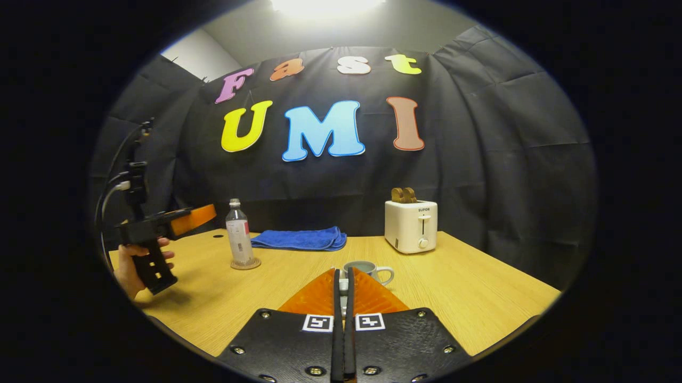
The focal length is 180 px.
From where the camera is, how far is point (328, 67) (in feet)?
2.282

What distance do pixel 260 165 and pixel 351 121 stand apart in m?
0.457

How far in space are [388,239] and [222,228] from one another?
0.804 m

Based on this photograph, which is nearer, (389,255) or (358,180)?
(389,255)

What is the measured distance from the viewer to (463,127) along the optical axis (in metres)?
0.569

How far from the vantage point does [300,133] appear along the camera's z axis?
0.679 meters

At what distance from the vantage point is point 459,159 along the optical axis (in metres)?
0.596

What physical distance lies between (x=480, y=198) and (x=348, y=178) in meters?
0.567

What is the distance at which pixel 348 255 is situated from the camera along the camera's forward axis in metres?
0.484

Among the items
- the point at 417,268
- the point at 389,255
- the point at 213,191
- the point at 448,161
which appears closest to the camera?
the point at 417,268

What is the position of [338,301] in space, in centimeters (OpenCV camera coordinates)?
(-0.2, 7.4, 8.6)

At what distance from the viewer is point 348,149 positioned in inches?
26.21

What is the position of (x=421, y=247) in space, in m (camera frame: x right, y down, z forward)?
(0.222, 0.165, 0.420)

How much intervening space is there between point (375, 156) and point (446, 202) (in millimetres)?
382

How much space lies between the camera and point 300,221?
0.698m

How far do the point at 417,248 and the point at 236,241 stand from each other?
1.569 feet

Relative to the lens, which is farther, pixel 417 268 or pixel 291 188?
pixel 291 188

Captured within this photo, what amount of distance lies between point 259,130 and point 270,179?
281 mm

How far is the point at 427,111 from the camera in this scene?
0.654 metres

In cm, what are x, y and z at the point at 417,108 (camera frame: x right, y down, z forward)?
(36.2, -47.3, 65.7)

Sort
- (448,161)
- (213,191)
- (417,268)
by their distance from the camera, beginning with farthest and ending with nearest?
(213,191)
(448,161)
(417,268)

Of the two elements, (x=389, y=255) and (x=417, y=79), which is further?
(x=417, y=79)

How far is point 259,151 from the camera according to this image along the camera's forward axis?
688mm
